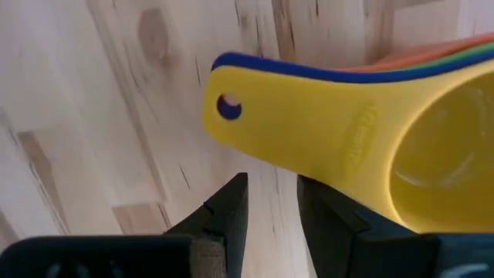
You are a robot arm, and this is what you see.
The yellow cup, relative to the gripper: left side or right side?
right
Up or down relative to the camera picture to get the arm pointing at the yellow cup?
up
